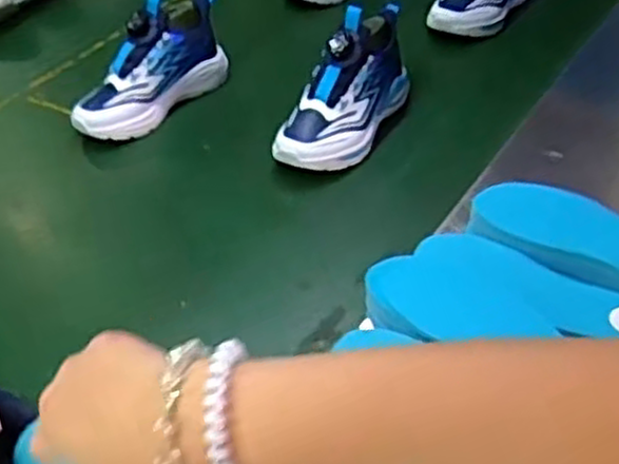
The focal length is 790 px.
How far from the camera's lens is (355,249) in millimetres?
787

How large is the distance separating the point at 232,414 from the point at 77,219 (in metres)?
0.58

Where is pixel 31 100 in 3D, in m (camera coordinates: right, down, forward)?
(-0.356, -0.167, 1.016)

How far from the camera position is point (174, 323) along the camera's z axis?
727 millimetres

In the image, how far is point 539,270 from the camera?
2.074 feet

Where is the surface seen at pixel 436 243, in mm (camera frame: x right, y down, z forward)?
(106, 10, 664)

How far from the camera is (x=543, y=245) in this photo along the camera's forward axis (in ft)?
2.14

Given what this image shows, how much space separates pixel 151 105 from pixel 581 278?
0.55 metres

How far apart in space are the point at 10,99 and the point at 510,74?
63.6 centimetres

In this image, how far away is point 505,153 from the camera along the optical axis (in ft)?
2.78

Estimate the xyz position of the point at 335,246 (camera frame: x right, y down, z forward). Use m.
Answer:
(0.026, 0.015, 0.797)

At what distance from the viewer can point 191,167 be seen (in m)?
0.91

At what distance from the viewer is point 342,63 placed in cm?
86.6

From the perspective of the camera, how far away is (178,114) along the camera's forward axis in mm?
1000

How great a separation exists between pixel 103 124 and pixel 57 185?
0.296 ft

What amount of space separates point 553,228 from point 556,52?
1.439 feet

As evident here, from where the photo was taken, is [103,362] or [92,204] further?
[92,204]

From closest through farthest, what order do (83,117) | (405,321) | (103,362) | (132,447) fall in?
(132,447)
(103,362)
(405,321)
(83,117)

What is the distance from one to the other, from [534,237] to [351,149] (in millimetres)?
275

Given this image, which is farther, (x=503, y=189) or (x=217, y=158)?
(x=217, y=158)

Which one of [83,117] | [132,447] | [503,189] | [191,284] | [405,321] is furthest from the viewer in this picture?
[83,117]

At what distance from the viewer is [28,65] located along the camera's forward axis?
1155 millimetres

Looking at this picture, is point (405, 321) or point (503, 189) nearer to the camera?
point (405, 321)
